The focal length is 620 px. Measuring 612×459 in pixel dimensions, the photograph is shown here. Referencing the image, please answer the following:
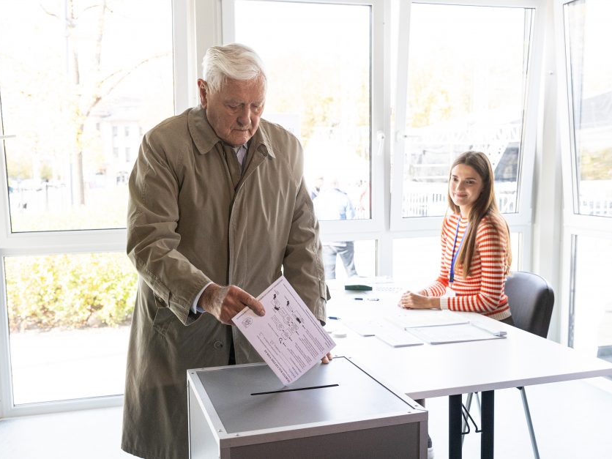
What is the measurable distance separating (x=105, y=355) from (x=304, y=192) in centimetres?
219

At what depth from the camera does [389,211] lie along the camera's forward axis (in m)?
3.78

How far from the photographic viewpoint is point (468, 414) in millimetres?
2308

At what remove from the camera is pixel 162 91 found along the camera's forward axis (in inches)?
133

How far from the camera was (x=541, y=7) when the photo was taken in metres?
3.83

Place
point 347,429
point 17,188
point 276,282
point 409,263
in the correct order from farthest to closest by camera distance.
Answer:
point 409,263
point 17,188
point 276,282
point 347,429

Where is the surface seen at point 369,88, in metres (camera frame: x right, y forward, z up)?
(0.37, 3.65, 0.82)

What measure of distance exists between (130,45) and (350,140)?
1.31 metres

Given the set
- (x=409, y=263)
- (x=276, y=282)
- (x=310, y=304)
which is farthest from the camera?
(x=409, y=263)

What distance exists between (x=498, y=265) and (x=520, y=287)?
0.25m

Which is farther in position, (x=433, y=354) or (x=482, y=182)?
(x=482, y=182)

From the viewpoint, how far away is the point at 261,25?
136 inches

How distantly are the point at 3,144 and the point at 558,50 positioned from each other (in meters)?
3.18

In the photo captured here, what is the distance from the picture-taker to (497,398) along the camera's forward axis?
3.41m

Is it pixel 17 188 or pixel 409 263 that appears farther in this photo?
pixel 409 263

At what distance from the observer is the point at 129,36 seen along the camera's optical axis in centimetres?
329

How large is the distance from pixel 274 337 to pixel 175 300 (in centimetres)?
25

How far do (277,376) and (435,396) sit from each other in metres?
0.44

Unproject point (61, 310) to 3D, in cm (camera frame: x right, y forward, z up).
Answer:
(-133, 341, -44)

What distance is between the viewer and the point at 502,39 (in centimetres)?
385

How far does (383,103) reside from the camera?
367 centimetres

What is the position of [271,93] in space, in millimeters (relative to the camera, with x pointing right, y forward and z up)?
(-194, 3498, 761)

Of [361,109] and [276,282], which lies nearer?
[276,282]
